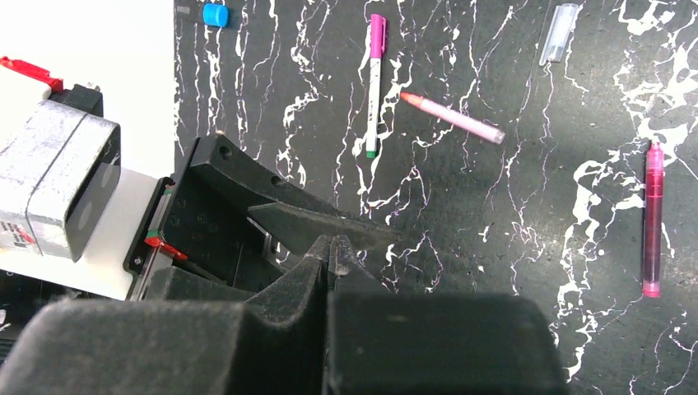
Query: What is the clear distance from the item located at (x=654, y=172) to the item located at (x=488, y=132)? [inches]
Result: 4
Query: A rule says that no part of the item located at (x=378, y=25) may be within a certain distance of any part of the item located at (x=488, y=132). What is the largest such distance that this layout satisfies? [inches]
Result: 1
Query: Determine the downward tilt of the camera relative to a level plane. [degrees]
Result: 55
